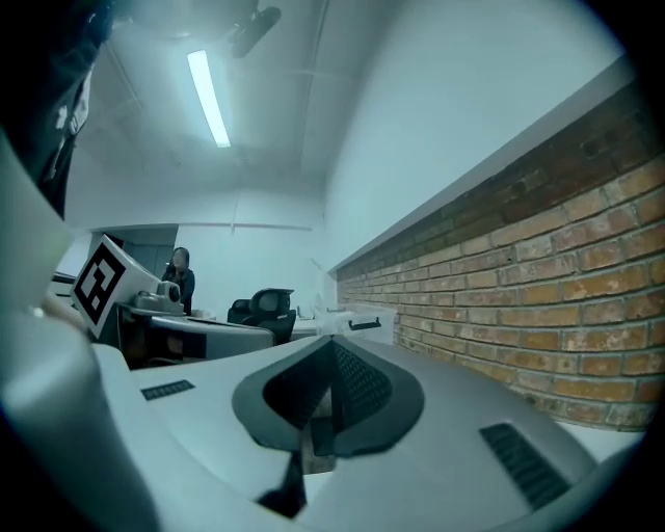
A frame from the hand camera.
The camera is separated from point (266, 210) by 2.28 metres.
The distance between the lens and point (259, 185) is 2.31 metres.
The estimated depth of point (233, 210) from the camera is 2.18 metres.
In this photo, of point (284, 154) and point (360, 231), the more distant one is point (284, 154).
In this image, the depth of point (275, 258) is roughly 2.21 metres.
